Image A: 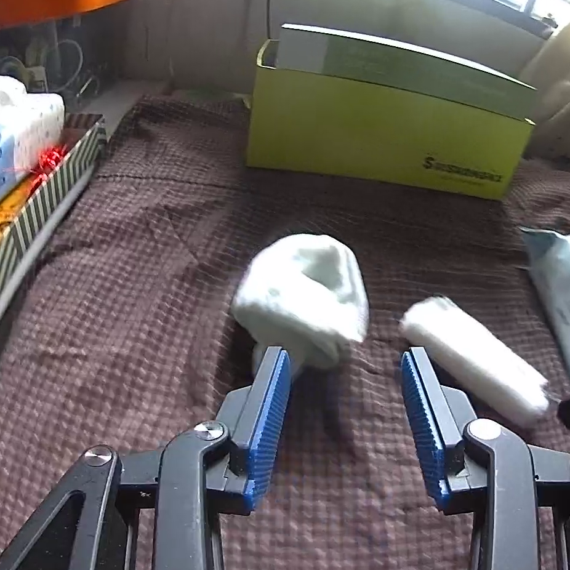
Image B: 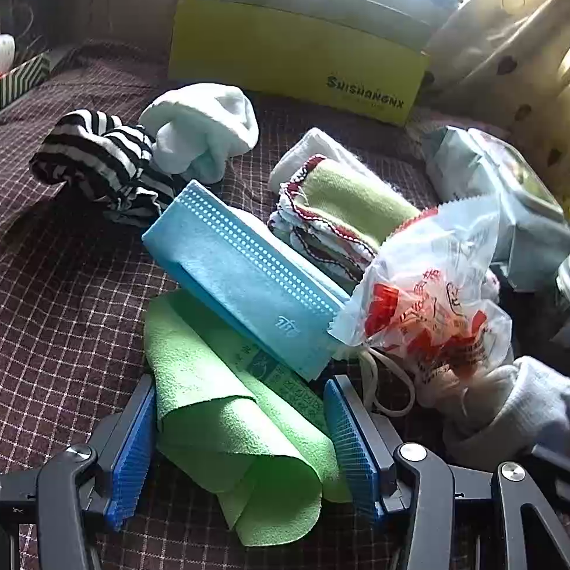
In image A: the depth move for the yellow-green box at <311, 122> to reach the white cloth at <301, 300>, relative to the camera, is closer
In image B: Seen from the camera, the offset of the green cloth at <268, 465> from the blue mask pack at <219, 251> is 1.5 centimetres to the right, 6.4 centimetres down and 3.3 centimetres back.
